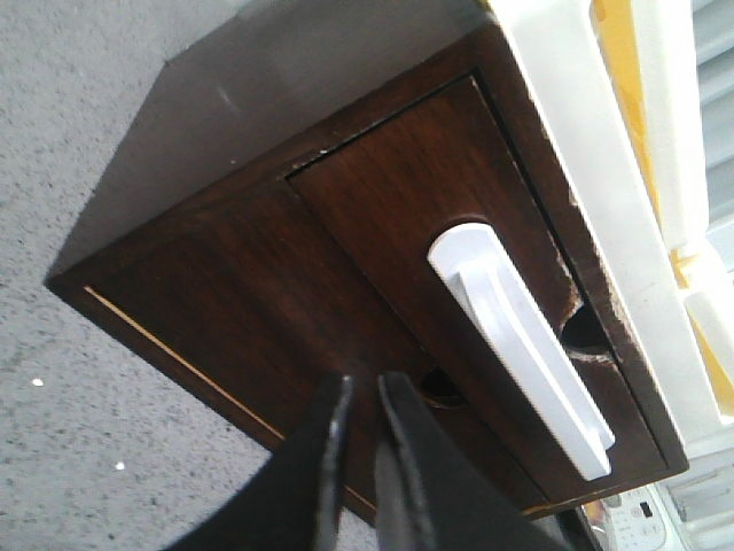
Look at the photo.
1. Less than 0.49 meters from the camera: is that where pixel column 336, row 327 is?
yes
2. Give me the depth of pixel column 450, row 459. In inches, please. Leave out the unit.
3.2
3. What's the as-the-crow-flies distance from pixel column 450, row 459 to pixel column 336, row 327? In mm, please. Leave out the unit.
184
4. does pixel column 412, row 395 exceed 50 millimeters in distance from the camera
yes
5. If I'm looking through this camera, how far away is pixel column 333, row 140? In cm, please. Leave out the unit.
20.1
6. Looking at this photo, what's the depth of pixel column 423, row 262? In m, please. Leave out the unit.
0.240
